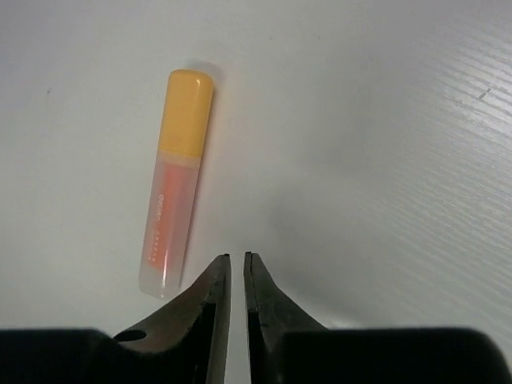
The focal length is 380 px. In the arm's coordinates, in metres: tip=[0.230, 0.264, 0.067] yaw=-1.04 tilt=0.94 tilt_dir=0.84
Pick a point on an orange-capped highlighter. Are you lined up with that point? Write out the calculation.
Orange-capped highlighter: at (189, 86)
Spot straight below the gripper: (237, 262)
Offset right in the image: about -0.034 m
Offset up in the image: about 0.079 m
Image right, in the arm's axes = (cos(yaw), sin(yaw)) = (cos(-1.04), sin(-1.04)) = (0.506, -0.862)
Image up, in the arm's axes = (-sin(yaw), cos(yaw)) = (0.862, 0.506)
Move = offset right * image right + offset up * image up = -0.034 * (0.506, -0.862) + 0.079 * (0.862, 0.506) = (0.051, 0.069) m
Target = tip + move = (0.230, 0.264) + (0.051, 0.069) = (0.281, 0.333) m
Distance to move = sqrt(0.051^2 + 0.069^2) = 0.086 m
Lined up (within 0.02 m)? 0.086 >= 0.02, so no
